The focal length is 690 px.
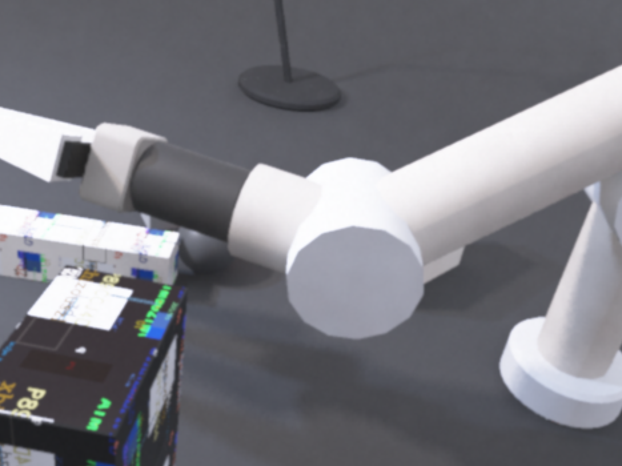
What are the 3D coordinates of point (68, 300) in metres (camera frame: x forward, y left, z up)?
(0.308, 0.107, -0.030)

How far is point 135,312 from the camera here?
1.010 feet

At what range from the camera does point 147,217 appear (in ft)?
2.242

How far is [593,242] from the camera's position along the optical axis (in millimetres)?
486

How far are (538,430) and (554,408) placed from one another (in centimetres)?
2.1

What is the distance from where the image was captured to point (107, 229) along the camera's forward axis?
1.941ft

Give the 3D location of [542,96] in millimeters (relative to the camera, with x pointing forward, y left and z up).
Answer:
(1273, -435, 256)

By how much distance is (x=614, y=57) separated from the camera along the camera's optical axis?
163.9cm

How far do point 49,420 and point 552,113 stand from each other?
0.316 metres

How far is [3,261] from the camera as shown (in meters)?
0.582

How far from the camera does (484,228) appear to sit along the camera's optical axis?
407 mm

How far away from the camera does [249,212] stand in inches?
15.76

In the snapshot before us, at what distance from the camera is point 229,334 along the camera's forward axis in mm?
567

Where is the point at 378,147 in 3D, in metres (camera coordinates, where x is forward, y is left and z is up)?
(0.948, -0.094, 0.119)
